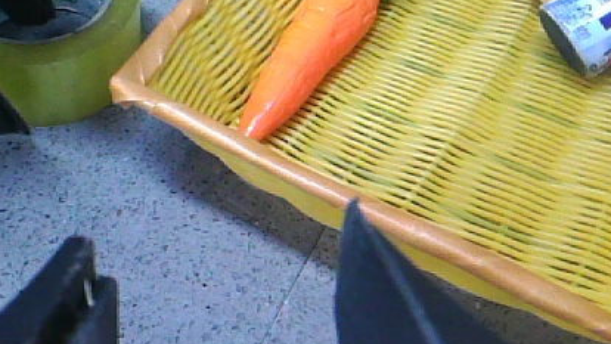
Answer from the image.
In a pixel editor, which arrow, right or left, would you hold to drag a marker placed on the tape over to the carrot?
Answer:
right
If a vertical crop line were drawn between the carrot and the tape, which side, right or left, should you keep to retain the tape?
Answer:
left
